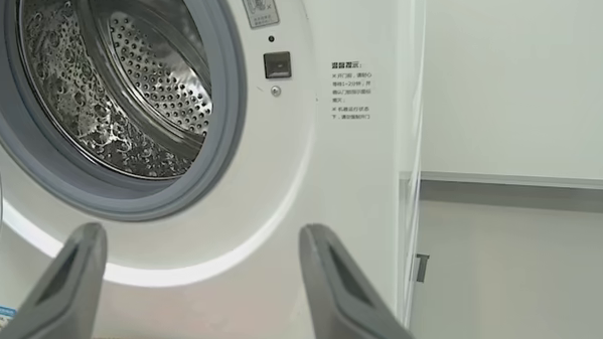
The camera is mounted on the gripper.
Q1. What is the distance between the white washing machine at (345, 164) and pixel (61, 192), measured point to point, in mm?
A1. 328 millimetres

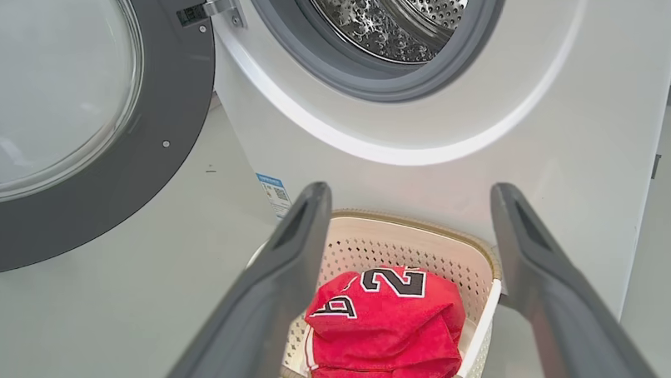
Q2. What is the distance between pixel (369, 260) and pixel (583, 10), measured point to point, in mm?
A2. 435 millimetres

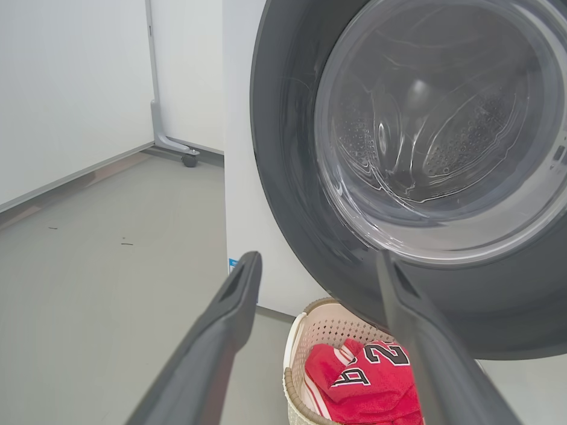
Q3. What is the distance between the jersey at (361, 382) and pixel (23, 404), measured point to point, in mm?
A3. 457 millimetres

